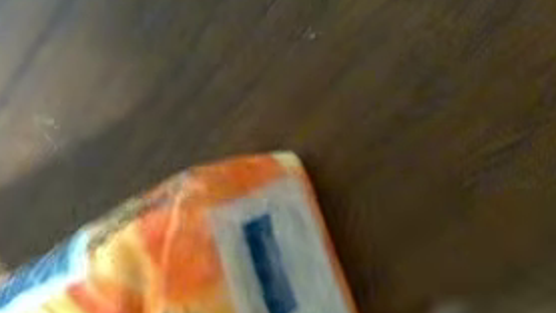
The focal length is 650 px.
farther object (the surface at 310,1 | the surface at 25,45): surface at 25,45
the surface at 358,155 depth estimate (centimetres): 8.2
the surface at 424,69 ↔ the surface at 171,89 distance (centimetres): 3.5
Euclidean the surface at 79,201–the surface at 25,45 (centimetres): 2.7
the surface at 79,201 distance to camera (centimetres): 10.6
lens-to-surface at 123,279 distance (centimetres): 7.4
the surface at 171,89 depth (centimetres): 9.0
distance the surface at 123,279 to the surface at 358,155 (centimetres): 3.2
